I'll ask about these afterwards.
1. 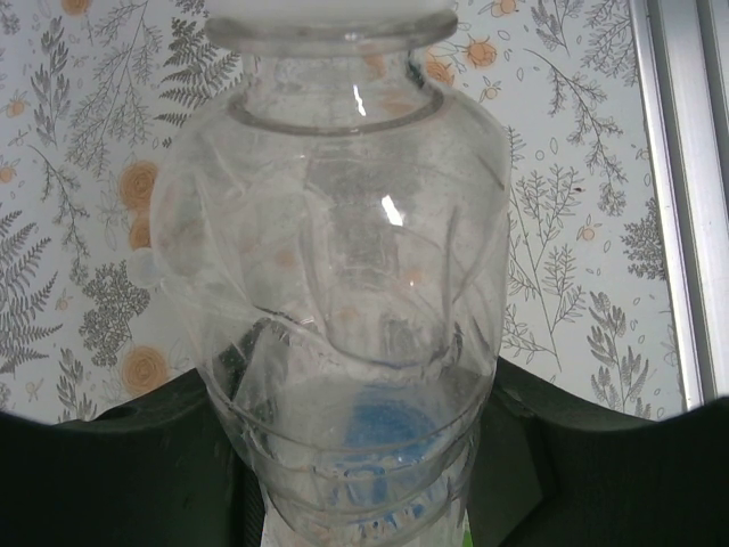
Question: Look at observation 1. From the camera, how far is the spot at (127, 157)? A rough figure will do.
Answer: I'd say 357 millimetres.

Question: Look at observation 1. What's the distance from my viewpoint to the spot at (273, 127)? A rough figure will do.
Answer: Roughly 340 millimetres.

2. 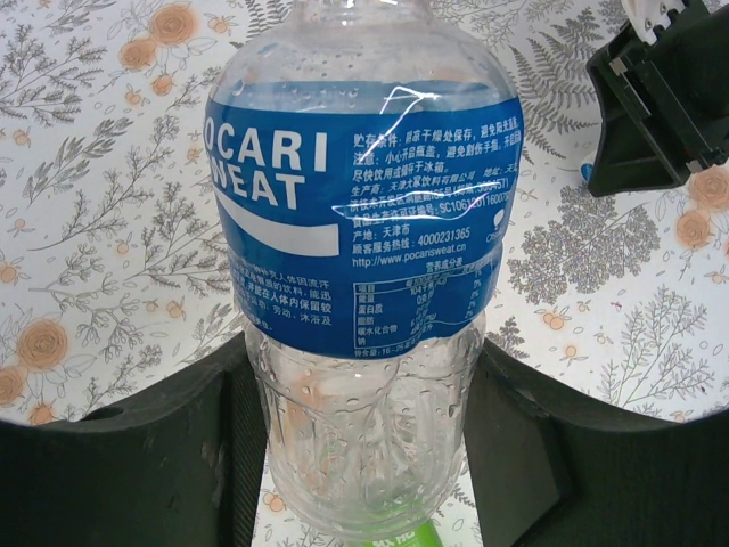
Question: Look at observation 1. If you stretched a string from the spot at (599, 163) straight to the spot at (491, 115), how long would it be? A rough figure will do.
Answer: Around 79 millimetres, point to point.

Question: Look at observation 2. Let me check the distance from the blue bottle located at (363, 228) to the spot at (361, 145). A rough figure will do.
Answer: Roughly 13 millimetres.

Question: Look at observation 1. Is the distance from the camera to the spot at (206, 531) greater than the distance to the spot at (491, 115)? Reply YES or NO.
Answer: NO.

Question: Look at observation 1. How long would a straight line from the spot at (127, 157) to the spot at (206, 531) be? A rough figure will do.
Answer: Roughly 350 millimetres.

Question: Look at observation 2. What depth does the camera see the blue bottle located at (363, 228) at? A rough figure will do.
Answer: It's 70 millimetres away.

